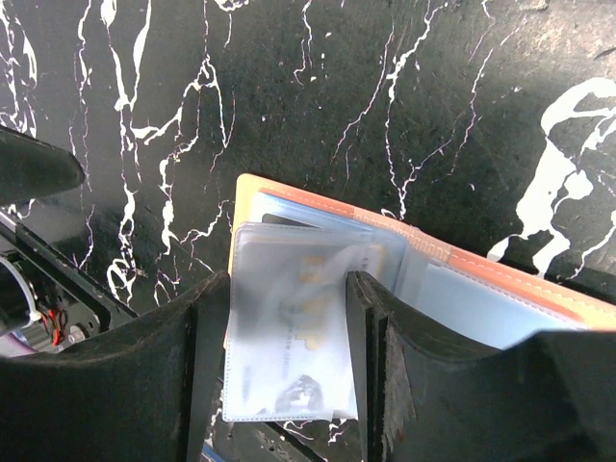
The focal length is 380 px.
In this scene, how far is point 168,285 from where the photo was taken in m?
0.236

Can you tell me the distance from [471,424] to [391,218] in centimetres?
10.7

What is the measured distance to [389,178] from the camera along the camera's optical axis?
14.7 cm

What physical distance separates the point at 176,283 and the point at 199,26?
0.142 meters

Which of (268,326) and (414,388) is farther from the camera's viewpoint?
(268,326)

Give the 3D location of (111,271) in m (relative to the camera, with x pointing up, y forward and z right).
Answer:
(-0.026, 0.264, -0.139)

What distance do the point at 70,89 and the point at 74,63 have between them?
17 millimetres

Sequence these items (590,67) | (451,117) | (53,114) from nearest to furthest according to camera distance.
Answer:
(590,67) → (451,117) → (53,114)

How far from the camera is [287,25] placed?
0.149 m

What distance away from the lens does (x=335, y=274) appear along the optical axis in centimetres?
14.7

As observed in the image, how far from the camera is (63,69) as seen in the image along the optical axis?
226 millimetres

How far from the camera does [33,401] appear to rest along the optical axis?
42 millimetres

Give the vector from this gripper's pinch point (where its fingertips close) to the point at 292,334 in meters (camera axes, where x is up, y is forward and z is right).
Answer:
(-0.024, 0.005, 0.001)

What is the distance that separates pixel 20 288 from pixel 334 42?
1.021 feet

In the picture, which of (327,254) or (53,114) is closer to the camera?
(327,254)

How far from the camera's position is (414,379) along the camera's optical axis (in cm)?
6.3

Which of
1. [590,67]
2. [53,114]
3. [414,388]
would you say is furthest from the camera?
[53,114]

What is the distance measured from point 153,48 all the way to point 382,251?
0.150 metres

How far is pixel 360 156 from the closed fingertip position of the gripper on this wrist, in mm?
56

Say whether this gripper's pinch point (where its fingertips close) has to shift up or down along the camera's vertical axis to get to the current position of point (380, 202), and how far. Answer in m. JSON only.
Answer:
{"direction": "up", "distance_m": 0.030}

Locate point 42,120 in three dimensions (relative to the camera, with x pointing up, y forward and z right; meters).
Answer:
(0.077, 0.252, -0.179)

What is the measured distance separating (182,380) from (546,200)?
122mm

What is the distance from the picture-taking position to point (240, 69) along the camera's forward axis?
166mm

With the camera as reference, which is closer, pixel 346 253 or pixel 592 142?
pixel 592 142

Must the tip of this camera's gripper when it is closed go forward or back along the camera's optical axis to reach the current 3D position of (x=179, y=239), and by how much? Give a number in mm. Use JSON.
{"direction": "forward", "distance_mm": 69}

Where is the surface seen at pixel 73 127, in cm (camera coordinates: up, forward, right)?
(6.8, 23.7, -14.9)

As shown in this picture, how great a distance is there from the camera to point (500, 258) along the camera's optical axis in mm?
136
